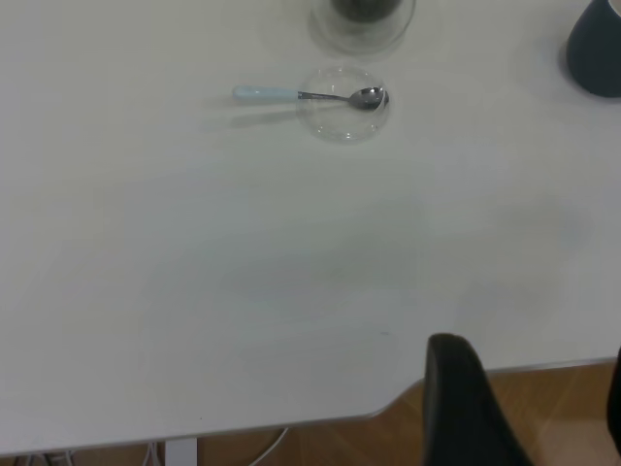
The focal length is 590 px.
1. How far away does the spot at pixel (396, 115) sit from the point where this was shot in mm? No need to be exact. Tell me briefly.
572 mm from the camera.
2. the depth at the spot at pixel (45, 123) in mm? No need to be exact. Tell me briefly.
555 mm or so.
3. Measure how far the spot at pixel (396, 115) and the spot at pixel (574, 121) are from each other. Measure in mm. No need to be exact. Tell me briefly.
I'd say 170 mm.
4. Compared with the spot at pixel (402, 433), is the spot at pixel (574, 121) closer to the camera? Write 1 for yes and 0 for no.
1
